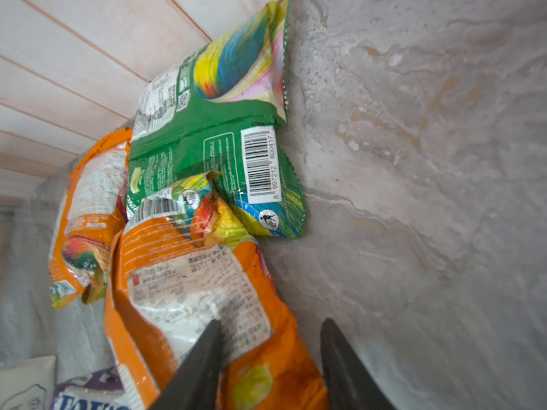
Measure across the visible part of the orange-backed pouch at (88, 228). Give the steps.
Real size ≈ 16.3 cm
Edge pixels: (71, 301), (112, 133)
Size in the image = √((112 − 71)² + (301 − 133)²) = 173 px
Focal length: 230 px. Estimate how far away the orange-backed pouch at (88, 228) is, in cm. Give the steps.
Depth = focal length × real size / size in the image = 230 × 16.3 / 173 = 21.7 cm
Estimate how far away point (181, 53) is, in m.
0.19
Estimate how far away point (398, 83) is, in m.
0.10
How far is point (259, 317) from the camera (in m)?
0.08
